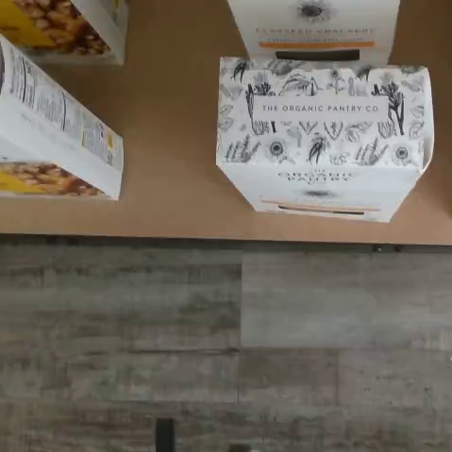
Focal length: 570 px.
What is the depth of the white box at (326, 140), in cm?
32.5
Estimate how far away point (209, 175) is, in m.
0.513
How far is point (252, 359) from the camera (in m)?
0.561
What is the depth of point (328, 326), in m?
0.561
